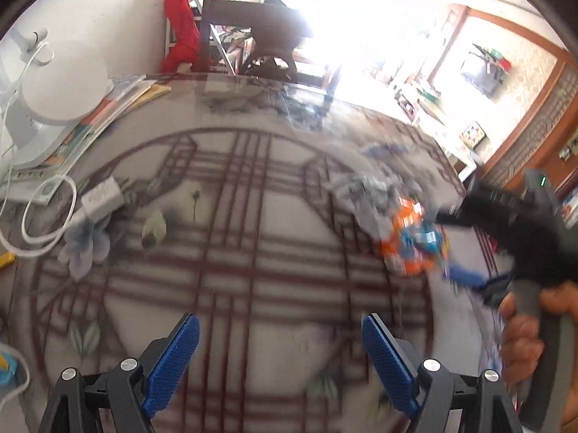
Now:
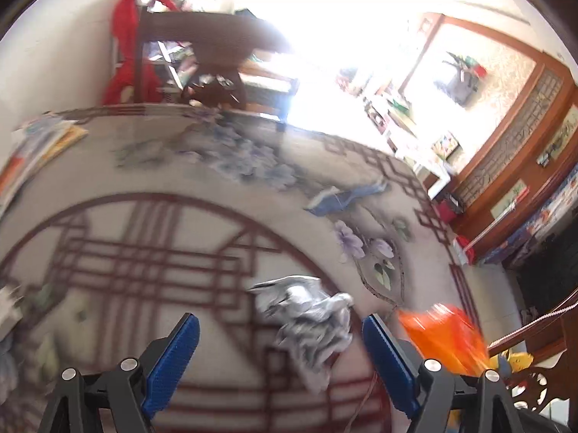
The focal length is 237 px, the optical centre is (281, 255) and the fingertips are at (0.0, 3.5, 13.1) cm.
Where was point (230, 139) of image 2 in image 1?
[296, 102]
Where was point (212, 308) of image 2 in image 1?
[303, 195]
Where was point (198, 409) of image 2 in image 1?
[296, 258]
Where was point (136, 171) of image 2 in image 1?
[229, 115]
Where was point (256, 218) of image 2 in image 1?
[326, 152]
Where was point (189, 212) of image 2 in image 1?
[278, 141]
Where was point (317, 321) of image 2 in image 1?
[380, 190]
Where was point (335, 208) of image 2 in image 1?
[378, 154]
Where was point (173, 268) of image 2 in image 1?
[272, 171]
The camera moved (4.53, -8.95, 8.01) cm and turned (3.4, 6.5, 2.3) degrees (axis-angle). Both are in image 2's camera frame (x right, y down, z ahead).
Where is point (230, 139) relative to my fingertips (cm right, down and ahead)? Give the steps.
Same point in image 1: (296, 102)
Lens distortion: too large to triangulate
Estimated depth ≈ 29.7 cm
Right of the camera ≈ -7.1 cm
Down from the camera ≈ -16.2 cm
Offset = (right, down, depth) - fingertips = (-7.1, -16.2, 29.7) - (0.0, 3.5, 13.1) = (-7.1, -19.7, 16.6) cm
If I closed now, would that point be between the fingertips? no
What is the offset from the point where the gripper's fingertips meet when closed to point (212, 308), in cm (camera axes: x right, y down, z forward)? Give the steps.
Same point in image 1: (303, 195)
Lens distortion: small
Without the rotation = (303, 195) rotated by (-3.4, -6.5, -2.3) degrees = (274, 210)
Disparity in y = 210 - 308 = -98 px
Pixels from centre = 210 - 255 = -45 px
Depth = (focal length · move down - pixels from centre · move ahead) / disparity = (237 · (-8.95) - (-45) · 8.01) / (-98) = (-2121.15 - (-360.45)) / (-98) = -1760.7 / (-98) = 18.0 cm
Right of the camera ≈ -5.5 cm
Down from the camera ≈ 4.3 cm
Offset = (right, down, depth) - fingertips = (-5.5, 4.3, 18.0) - (0.0, 3.5, 13.1) = (-5.5, 0.8, 4.9) cm
If I closed now, would that point be between the fingertips? no
